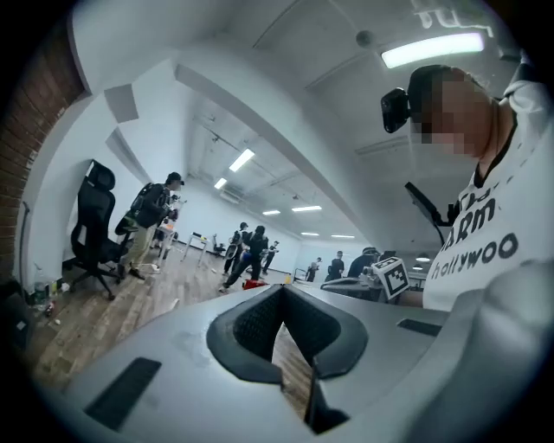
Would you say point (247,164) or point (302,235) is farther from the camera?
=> point (302,235)
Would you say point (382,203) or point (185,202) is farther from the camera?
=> point (185,202)
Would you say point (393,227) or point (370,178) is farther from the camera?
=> point (393,227)
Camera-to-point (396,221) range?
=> 3.47 m
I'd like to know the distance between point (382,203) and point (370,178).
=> 1.03 m
